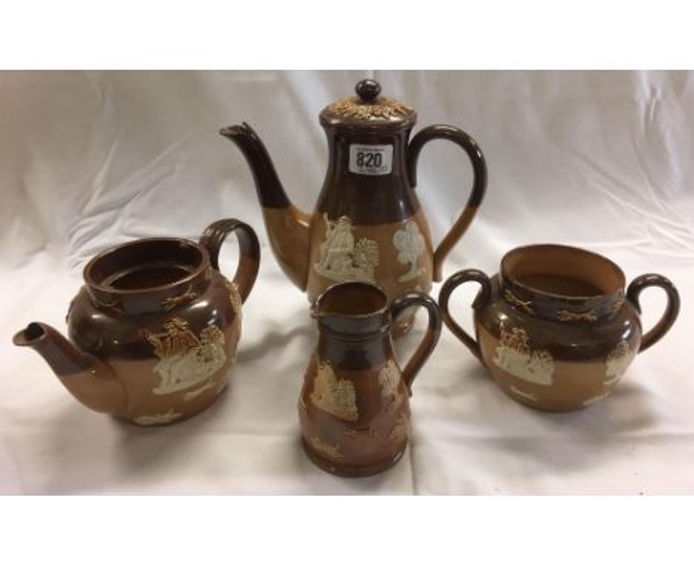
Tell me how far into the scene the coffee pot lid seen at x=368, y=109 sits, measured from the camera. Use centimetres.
The camera depth at the coffee pot lid seen at x=368, y=109 is 77 centimeters.
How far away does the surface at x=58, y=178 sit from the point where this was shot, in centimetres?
From where the picture was taken, the surface at x=58, y=178 is about 105 centimeters away.
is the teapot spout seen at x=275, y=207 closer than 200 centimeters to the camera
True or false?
True.
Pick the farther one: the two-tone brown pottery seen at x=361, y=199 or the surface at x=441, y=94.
Of the two-tone brown pottery seen at x=361, y=199 and the surface at x=441, y=94, the one sitting further away is the surface at x=441, y=94.
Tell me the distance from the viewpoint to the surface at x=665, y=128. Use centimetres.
The distance between the lens and the surface at x=665, y=128 is 107 centimeters.
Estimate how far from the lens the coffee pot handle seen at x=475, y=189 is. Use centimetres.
The camera depth at the coffee pot handle seen at x=475, y=189 is 82 centimeters.
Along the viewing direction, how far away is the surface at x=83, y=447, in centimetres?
The photo places the surface at x=83, y=447 at a depth of 74 centimeters.
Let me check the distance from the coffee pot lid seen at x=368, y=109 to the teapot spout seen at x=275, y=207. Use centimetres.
The vector from the coffee pot lid seen at x=368, y=109 to the teapot spout seen at x=275, y=207 has a length of 12 centimeters.
